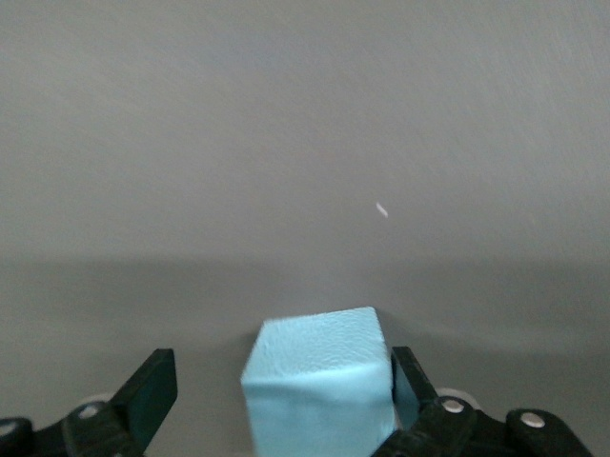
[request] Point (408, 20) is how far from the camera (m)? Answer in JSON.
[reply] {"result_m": 0.165}
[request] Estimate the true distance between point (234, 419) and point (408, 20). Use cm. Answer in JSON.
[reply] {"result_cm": 21.7}
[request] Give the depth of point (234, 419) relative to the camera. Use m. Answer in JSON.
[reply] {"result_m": 0.199}
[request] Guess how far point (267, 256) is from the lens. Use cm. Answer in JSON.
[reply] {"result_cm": 18.5}
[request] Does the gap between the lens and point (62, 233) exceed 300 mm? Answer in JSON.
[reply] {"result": false}
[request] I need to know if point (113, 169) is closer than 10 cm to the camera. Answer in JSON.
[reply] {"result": false}
